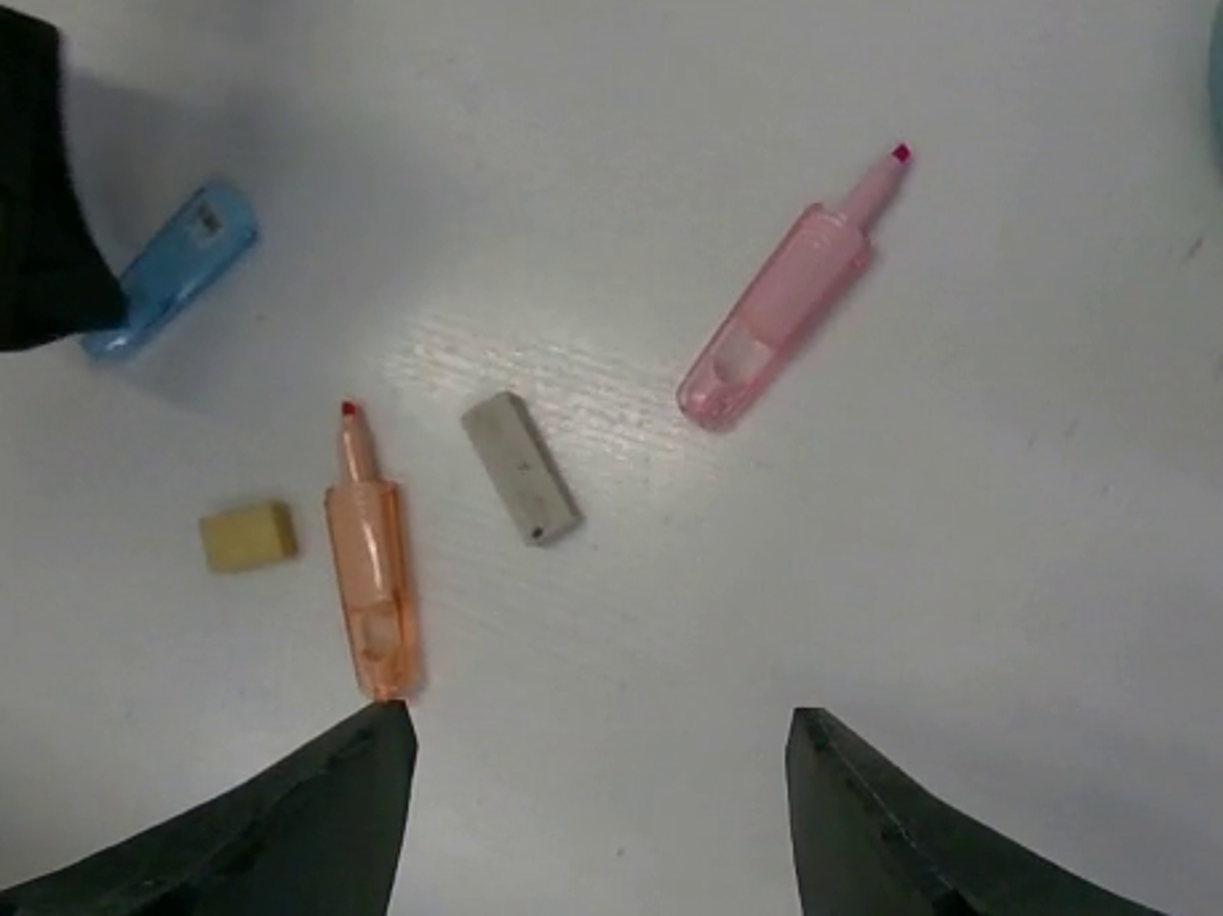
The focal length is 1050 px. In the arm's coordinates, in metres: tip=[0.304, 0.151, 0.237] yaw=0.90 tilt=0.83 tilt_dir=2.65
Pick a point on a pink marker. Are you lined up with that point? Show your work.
Pink marker: pixel (821, 255)
Spot straight below the gripper: (753, 608)
Gap right in the picture: about 0.023 m
Gap up in the picture: about 0.120 m
Picture right, in the arm's axes = (cos(yaw), sin(yaw)) = (cos(0.90), sin(0.90)) = (0.622, 0.783)
Picture up, in the arm's axes = (-sin(yaw), cos(yaw)) = (-0.783, 0.622)
Move = gap right * picture right + gap up * picture up = 0.023 * (0.622, 0.783) + 0.120 * (-0.783, 0.622) = (-0.080, 0.093) m
Target = tip + move = (0.304, 0.151) + (-0.080, 0.093) = (0.224, 0.244) m
Length of the move = sqrt((-0.080)^2 + 0.093^2) = 0.123 m
Lined up (within 0.02 m)? 0.123 >= 0.02, so no
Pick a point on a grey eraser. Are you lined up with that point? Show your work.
Grey eraser: pixel (500, 428)
Spot straight below the gripper: (753, 608)
Gap right in the picture: about -0.090 m
Gap up in the picture: about 0.065 m
Picture right, in the arm's axes = (cos(yaw), sin(yaw)) = (cos(0.90), sin(0.90)) = (0.622, 0.783)
Picture up, in the arm's axes = (-sin(yaw), cos(yaw)) = (-0.783, 0.622)
Move = gap right * picture right + gap up * picture up = -0.090 * (0.622, 0.783) + 0.065 * (-0.783, 0.622) = (-0.107, -0.030) m
Target = tip + move = (0.304, 0.151) + (-0.107, -0.030) = (0.197, 0.121) m
Length of the move = sqrt((-0.107)^2 + (-0.030)^2) = 0.111 m
Lined up (within 0.02 m)? 0.111 >= 0.02, so no
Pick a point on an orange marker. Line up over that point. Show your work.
Orange marker: pixel (364, 506)
Spot straight below the gripper: (753, 608)
Gap right in the picture: about -0.142 m
Gap up in the picture: about 0.038 m
Picture right, in the arm's axes = (cos(yaw), sin(yaw)) = (cos(0.90), sin(0.90)) = (0.622, 0.783)
Picture up, in the arm's axes = (-sin(yaw), cos(yaw)) = (-0.783, 0.622)
Move = gap right * picture right + gap up * picture up = -0.142 * (0.622, 0.783) + 0.038 * (-0.783, 0.622) = (-0.118, -0.088) m
Target = tip + move = (0.304, 0.151) + (-0.118, -0.088) = (0.186, 0.063) m
Length of the move = sqrt((-0.118)^2 + (-0.088)^2) = 0.147 m
Already lined up (within 0.02 m)? 0.147 >= 0.02, so no
